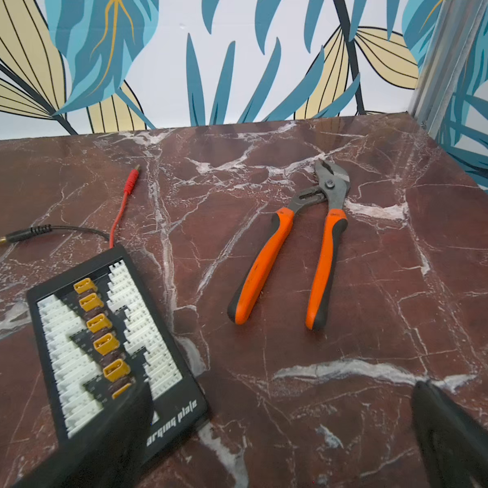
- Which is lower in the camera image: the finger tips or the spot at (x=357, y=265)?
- The finger tips.
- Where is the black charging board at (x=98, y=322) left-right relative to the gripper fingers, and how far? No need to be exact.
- 12cm left.
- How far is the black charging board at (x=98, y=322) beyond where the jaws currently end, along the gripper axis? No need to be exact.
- Roughly 7cm.
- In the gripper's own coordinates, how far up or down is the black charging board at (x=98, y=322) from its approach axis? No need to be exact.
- 4cm down.
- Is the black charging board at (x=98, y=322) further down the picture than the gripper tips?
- No.
